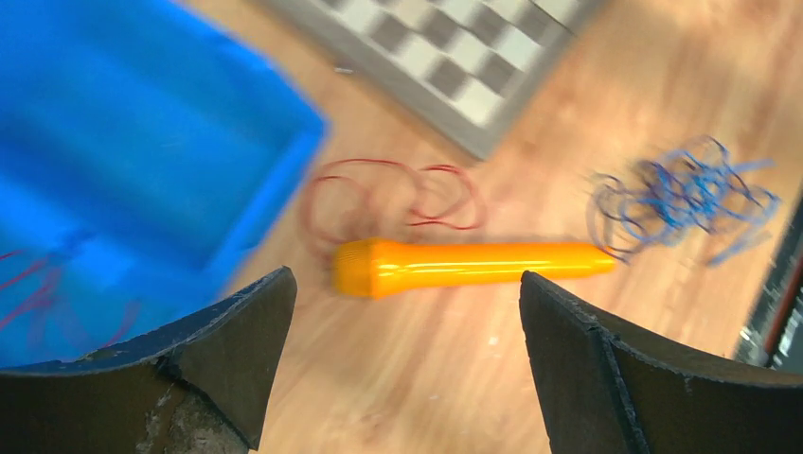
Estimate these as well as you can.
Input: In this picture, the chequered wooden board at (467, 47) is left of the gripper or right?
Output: Right!
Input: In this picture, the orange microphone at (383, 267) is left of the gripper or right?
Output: Left!
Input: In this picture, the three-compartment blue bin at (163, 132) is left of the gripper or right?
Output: Left!
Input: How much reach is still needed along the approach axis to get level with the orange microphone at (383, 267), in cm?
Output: That'd be 9.1 cm.
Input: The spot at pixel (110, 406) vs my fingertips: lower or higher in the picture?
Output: In the picture, the spot at pixel (110, 406) appears lower than the fingertips.
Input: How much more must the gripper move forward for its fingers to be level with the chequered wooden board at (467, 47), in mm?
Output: I'd say 261 mm.
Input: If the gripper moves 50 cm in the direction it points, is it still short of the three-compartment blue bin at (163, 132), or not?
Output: Nope.
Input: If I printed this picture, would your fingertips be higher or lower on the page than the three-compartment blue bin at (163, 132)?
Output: In the picture, the fingertips appear lower than the three-compartment blue bin at (163, 132).
